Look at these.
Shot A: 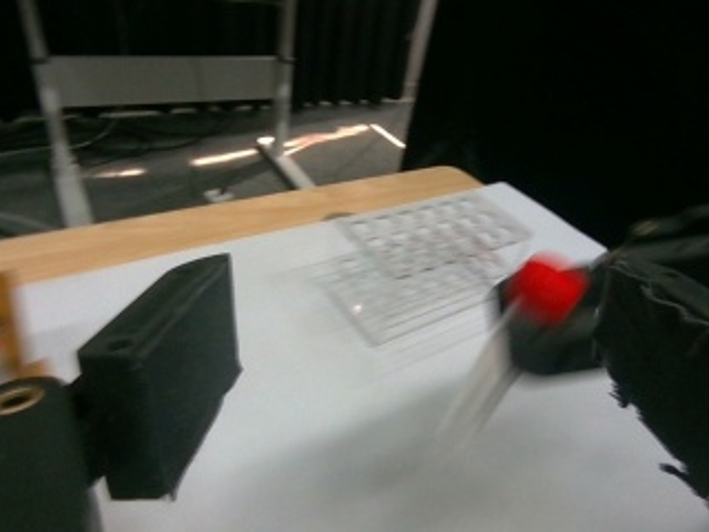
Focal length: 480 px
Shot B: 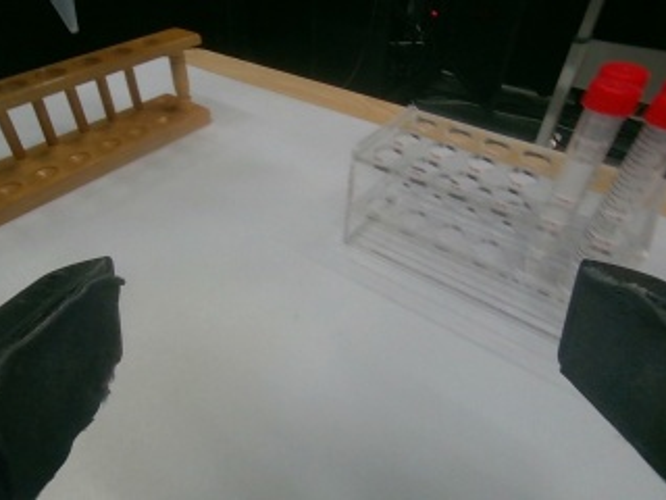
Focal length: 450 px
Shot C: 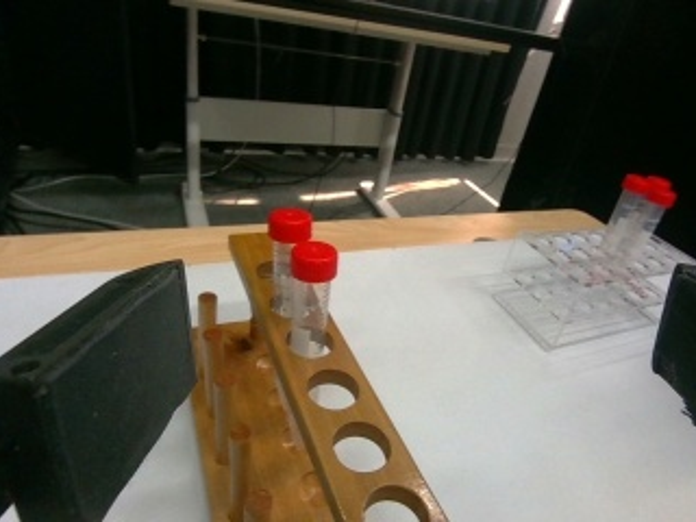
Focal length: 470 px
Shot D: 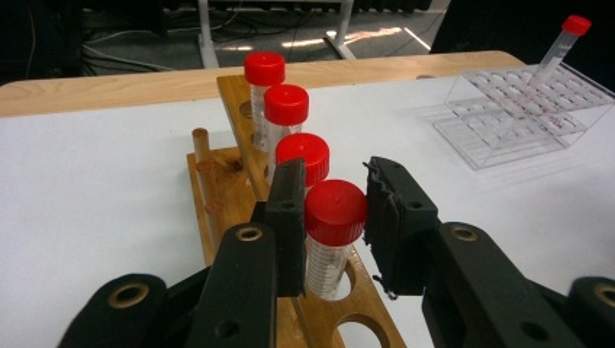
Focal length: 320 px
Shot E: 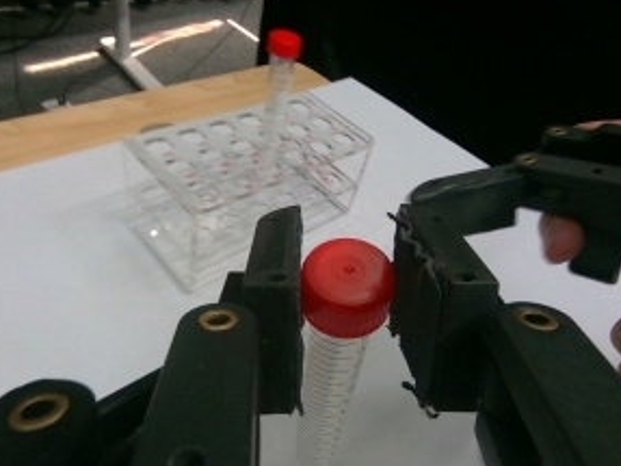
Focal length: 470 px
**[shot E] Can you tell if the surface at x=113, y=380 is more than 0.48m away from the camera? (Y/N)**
N

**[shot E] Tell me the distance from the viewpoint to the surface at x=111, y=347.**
around 0.265m

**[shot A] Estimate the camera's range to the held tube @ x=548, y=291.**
around 0.153m

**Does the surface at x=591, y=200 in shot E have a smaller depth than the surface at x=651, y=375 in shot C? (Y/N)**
Y

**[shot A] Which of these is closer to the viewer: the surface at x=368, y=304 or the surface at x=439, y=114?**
the surface at x=368, y=304

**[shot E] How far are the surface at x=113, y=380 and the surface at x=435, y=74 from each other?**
around 1.108m

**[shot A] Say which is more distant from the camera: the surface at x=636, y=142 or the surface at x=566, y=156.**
the surface at x=566, y=156

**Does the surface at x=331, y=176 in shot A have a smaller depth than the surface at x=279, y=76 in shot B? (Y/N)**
N

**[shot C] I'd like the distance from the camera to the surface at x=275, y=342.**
around 0.223m

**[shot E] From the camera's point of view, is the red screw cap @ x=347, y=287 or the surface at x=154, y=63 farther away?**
the surface at x=154, y=63

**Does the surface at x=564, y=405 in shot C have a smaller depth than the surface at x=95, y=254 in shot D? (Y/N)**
N

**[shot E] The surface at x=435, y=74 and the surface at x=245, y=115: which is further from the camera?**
the surface at x=435, y=74

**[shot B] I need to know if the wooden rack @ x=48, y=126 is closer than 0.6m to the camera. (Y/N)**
Y

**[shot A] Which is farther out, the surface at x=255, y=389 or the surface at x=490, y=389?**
the surface at x=255, y=389

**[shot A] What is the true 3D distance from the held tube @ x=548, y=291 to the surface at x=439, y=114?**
around 1.520m

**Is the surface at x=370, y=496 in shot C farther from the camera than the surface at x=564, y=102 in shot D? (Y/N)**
N

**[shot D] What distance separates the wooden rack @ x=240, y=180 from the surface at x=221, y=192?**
around 0.019m

